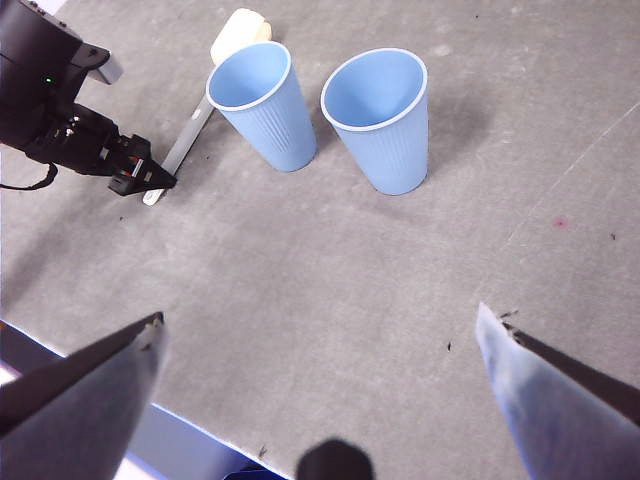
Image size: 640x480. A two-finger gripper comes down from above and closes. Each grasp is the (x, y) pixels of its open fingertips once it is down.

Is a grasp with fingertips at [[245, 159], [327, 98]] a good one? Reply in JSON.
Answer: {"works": false, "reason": "slips"}

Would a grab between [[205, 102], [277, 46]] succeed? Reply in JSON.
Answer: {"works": false, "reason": "slips"}

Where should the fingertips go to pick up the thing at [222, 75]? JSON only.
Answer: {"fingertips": [[220, 123], [302, 72]]}

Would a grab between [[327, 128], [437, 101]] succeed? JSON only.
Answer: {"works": true}

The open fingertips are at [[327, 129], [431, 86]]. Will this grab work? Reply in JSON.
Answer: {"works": true}

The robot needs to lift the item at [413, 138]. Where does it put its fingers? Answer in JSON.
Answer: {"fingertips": [[328, 132], [435, 93]]}

